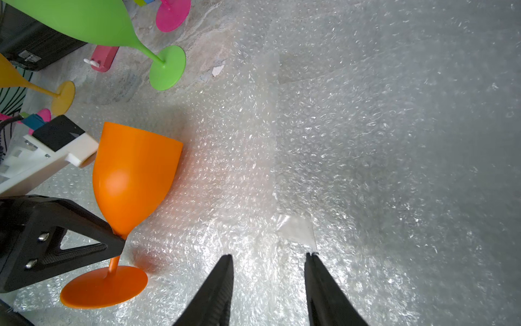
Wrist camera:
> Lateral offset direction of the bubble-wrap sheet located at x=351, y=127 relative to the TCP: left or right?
Right
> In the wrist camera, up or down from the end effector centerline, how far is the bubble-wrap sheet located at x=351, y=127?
Up 0.034 metres
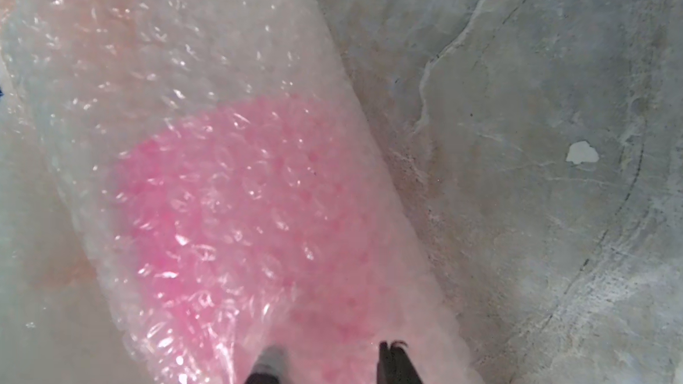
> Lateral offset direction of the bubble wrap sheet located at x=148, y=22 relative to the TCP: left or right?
Left
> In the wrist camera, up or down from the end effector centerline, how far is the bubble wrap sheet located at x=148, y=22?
Up 0.066 metres
